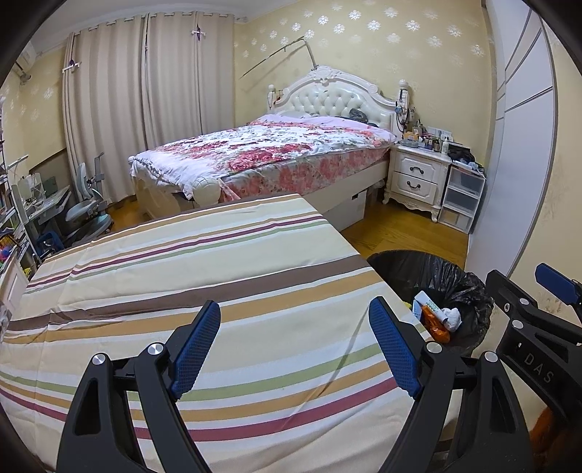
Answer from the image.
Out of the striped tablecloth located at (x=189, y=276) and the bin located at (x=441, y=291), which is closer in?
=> The striped tablecloth, it seems.
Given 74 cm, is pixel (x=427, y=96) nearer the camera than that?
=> nope
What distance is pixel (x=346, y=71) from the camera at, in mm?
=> The depth is 1858 mm.
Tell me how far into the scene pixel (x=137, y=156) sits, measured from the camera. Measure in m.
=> Maybe 1.495 m.
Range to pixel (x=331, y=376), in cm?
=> Close to 17.5 cm.
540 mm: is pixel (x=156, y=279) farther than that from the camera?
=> nope
